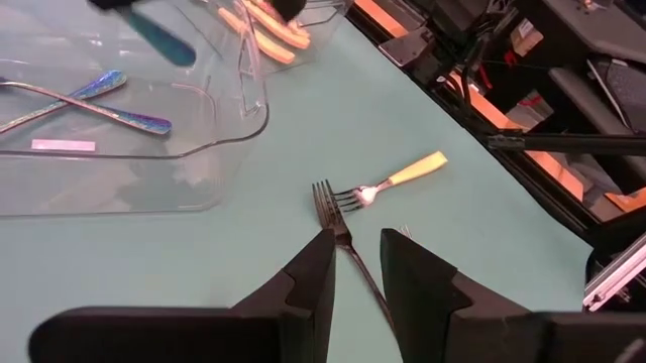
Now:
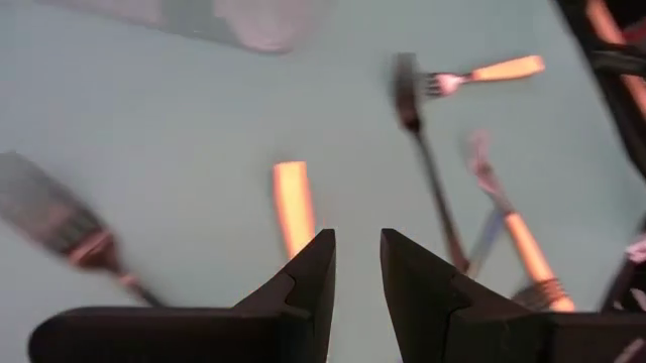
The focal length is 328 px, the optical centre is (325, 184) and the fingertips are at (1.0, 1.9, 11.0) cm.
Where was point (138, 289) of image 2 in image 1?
out of view
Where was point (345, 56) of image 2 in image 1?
[269, 196]
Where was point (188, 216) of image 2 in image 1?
out of view
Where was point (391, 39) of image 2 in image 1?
[307, 171]
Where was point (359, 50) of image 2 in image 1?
[281, 187]
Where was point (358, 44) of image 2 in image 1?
[279, 183]
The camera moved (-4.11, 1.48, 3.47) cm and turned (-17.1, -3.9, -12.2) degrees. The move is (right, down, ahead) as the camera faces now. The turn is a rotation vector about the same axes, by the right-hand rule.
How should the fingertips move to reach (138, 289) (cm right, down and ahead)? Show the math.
Same point in image 1: out of view, so can't triangulate
Depth ≈ 17.4 cm
Right of the camera = (x - centre x) · depth / focal length = (138 - 325) · 17.4 / 328 = -9.9 cm
Down from the camera = (y - centre y) · depth / focal length = (289 - 184) · 17.4 / 328 = 5.6 cm
From the fingertips = (right, down, depth) - fingertips = (-9.9, 5.6, 17.4) - (1.0, 1.9, 11.0) = (-10.9, 3.7, 6.4) cm
Between the fingers? no
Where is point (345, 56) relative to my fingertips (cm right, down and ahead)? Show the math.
Same point in image 1: (269, 196)
Lens distortion: small
With the camera's turn undone = (269, 196) rotated by (17.1, 3.9, 12.2) degrees = (299, 87)
Disparity in x = 299 - 345 = -46 px
Pixels from centre = 299 - 325 = -26 px
Depth = (focal length · move right - pixels from centre · move ahead) / disparity = (328 · (-4.11) - (-26) · 3.47) / (-46) = (-1348.08 - (-90.22)) / (-46) = -1257.86 / (-46) = 27.3 cm
Right of the camera = (x - centre x) · depth / focal length = (345 - 325) · 27.3 / 328 = 1.7 cm
Down from the camera = (y - centre y) · depth / focal length = (56 - 184) · 27.3 / 328 = -10.7 cm
From the fingertips = (right, down, depth) - fingertips = (1.7, -10.7, 27.3) - (1.0, 1.9, 11.0) = (0.7, -12.6, 16.3) cm
Between the fingers? no
